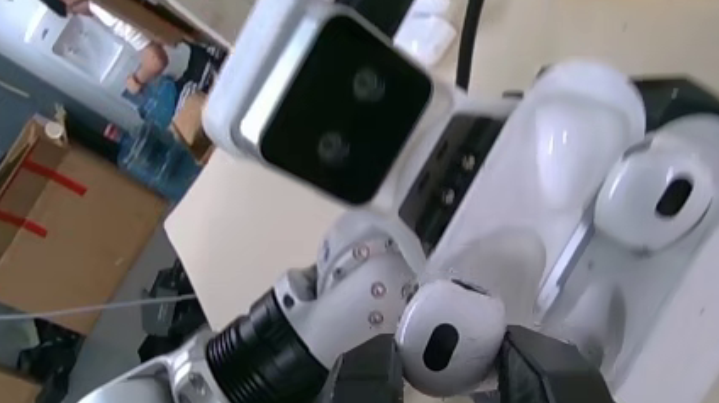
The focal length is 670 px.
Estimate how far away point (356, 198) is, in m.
0.18
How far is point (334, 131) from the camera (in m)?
0.17
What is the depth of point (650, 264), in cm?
12.6
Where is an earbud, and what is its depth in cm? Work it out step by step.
Position in the image: (653, 198)
Edge pixels: (625, 246), (683, 150)
Apparent span = sqrt((683 - 625)^2 + (246 - 150)^2) = 112 px
Real span ≈ 2.0 cm
Distance from the camera = focal length * real span / apparent span = 670 * 2.0 / 112 = 12.0 cm
